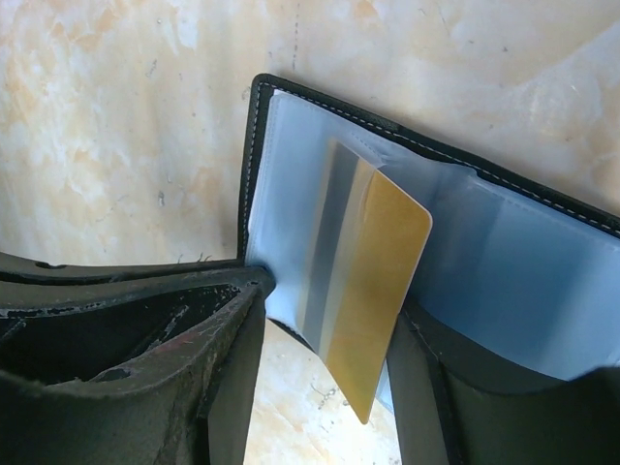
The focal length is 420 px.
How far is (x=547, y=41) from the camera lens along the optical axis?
0.10m

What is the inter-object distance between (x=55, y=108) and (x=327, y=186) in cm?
21.5

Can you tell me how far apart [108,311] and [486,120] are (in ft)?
0.44

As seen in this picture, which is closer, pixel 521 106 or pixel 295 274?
pixel 521 106

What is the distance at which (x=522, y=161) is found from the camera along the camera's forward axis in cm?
11.4

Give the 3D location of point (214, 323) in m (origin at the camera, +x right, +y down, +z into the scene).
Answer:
(-0.024, 0.023, 0.107)

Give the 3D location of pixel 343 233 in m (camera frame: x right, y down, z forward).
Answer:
(0.011, 0.001, 0.141)

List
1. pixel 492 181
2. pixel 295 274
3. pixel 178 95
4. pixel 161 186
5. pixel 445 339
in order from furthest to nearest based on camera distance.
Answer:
pixel 161 186 → pixel 178 95 → pixel 295 274 → pixel 492 181 → pixel 445 339

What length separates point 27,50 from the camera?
271 mm

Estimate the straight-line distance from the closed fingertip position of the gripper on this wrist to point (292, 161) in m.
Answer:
0.05

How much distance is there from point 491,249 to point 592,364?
41 millimetres

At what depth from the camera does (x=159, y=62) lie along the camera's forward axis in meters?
0.20

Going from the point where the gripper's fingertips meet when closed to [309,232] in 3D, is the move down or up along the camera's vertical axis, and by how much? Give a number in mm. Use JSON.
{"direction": "up", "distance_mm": 21}

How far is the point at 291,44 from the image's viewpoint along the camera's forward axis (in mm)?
151

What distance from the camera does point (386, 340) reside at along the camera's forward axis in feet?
0.42

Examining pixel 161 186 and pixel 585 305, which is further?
pixel 161 186

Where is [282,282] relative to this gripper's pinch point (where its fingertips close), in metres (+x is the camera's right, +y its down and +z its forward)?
(-0.017, -0.001, 0.025)

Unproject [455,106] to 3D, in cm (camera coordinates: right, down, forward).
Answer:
(4.3, -3.7, 12.2)

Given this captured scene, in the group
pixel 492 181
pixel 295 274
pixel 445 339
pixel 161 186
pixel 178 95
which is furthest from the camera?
pixel 161 186

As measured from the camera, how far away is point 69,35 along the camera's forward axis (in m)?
0.24

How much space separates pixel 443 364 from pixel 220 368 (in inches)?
1.80

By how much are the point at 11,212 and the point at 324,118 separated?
0.34 meters

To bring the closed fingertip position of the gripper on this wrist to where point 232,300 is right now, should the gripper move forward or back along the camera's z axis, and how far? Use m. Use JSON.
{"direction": "back", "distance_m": 0.021}

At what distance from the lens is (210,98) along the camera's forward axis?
0.18 metres

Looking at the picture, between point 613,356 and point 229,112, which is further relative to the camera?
point 229,112

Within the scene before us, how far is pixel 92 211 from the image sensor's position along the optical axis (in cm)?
27.7

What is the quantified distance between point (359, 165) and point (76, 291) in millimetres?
102
